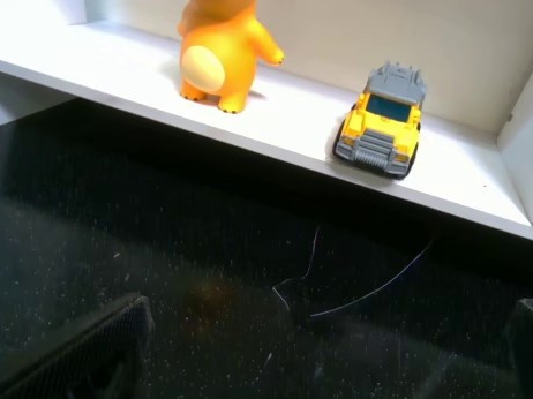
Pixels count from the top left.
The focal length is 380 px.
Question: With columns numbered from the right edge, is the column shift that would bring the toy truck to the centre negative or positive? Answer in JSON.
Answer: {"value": "positive"}

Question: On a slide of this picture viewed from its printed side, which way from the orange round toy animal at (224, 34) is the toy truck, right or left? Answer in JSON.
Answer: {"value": "right"}

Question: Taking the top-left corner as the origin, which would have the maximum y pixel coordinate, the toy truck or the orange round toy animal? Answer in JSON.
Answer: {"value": "the toy truck"}

